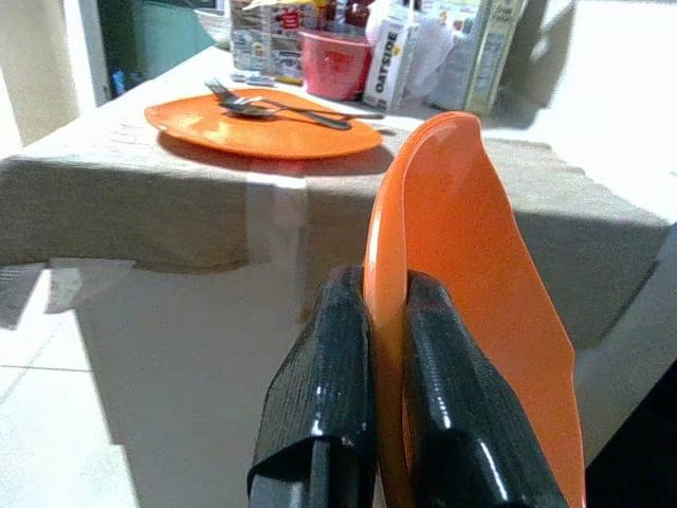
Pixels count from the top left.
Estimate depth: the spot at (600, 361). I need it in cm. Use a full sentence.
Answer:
The image puts the spot at (600, 361) at a depth of 46.3 cm.
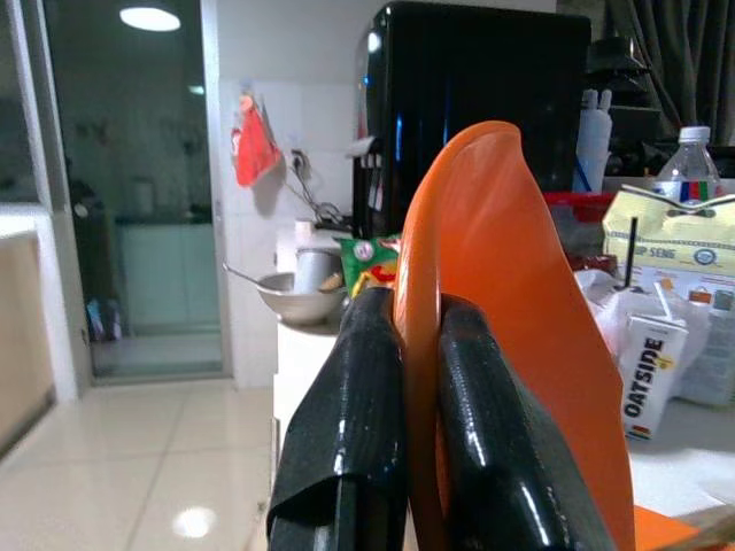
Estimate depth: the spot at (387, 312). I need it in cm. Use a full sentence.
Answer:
The image puts the spot at (387, 312) at a depth of 8.1 cm.
